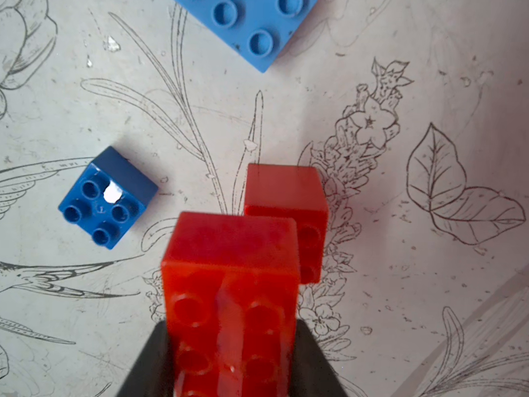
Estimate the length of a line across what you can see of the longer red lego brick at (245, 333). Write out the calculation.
True span: about 3.0 cm
Edge pixels: (168, 329), (293, 336)
Apparent span = sqrt((293 - 168)^2 + (336 - 329)^2) = 125 px
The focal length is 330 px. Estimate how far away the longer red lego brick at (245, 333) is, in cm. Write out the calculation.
Distance = focal length * true span / apparent span = 330 * 3.0 / 125 = 7.9 cm
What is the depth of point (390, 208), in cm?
16.1
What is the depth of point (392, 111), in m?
0.146
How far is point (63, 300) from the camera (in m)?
0.201
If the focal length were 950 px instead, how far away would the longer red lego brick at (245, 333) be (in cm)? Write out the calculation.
Distance = focal length * true span / apparent span = 950 * 3.0 / 125 = 22.8 cm
